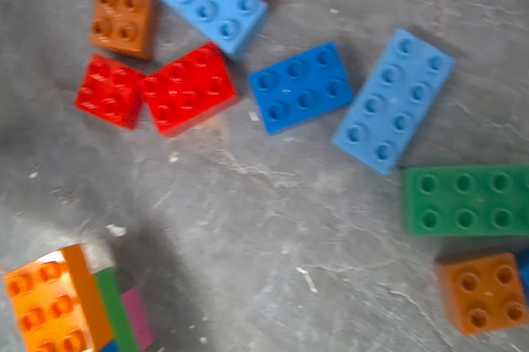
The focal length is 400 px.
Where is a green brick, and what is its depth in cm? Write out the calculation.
Position in the image: (480, 200)
Edge pixels: (477, 166), (478, 235)
Apparent size = √((478 - 477)² + (235 - 166)²) = 69 px
Actual size ≈ 3.2 cm
Distance = focal length × actual size / apparent size = 400 × 3.2 / 69 = 18.6 cm
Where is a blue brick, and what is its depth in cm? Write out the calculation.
Position in the image: (401, 89)
Edge pixels: (359, 158), (427, 43)
Apparent size = √((427 - 359)² + (158 - 43)²) = 134 px
Actual size ≈ 6.3 cm
Distance = focal length × actual size / apparent size = 400 × 6.3 / 134 = 18.8 cm
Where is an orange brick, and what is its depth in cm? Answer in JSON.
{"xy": [53, 291], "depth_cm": 18.5}
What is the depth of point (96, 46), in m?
0.249
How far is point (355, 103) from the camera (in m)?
0.205
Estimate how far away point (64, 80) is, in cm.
25.2
